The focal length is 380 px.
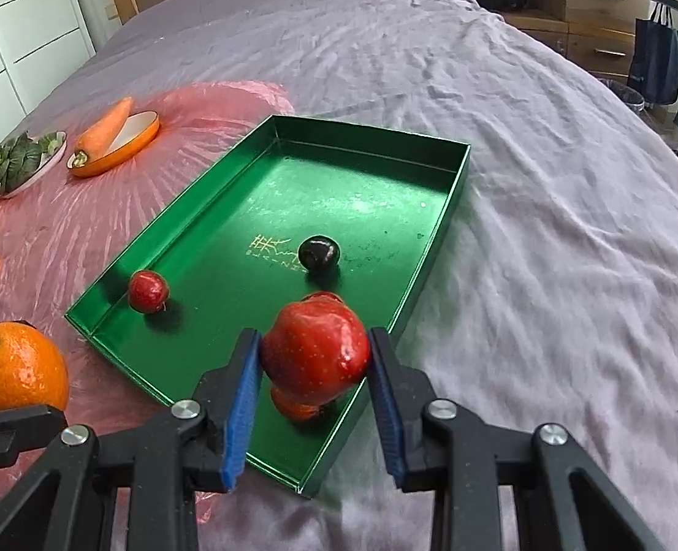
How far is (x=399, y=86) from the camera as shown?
46.9 centimetres

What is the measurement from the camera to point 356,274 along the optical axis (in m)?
0.271

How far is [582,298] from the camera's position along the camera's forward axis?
8.47 inches

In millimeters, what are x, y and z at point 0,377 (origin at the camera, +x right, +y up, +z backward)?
(-111, -38, -85)

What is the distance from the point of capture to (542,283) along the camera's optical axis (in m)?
0.230

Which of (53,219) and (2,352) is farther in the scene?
(53,219)

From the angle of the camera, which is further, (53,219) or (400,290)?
(53,219)

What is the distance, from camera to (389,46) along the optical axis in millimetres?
598

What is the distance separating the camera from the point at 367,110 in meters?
0.427

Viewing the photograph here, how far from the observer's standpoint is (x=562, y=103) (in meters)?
0.378

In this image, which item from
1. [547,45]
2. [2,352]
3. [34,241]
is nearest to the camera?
[2,352]

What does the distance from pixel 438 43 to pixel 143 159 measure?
21.43 inches

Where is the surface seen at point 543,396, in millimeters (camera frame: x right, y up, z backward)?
(116, -70, -184)

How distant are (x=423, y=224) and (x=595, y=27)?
153.4cm

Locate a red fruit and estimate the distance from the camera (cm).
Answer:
[318, 347], 10.2 cm

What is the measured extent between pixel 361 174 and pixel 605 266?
229 mm

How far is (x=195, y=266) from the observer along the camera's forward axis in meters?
0.293

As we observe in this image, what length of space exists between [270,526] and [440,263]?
0.655ft
